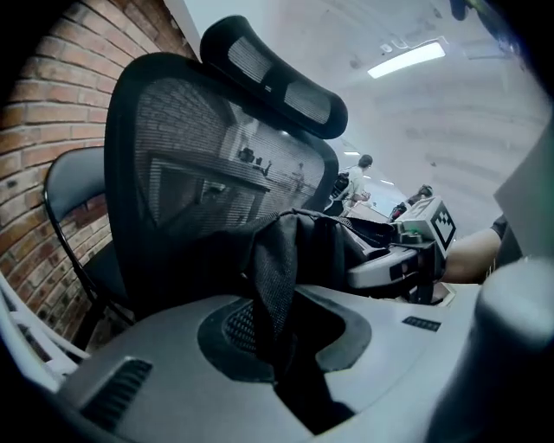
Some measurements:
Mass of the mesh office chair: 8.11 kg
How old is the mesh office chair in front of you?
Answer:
Can't tell from the photo.
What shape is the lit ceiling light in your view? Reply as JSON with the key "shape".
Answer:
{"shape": "long rectangle"}
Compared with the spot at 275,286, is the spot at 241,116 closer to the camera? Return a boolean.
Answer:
False
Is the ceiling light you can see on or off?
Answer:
It's on.
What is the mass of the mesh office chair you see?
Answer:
The mesh office chair has a mass of 8.11 kg.
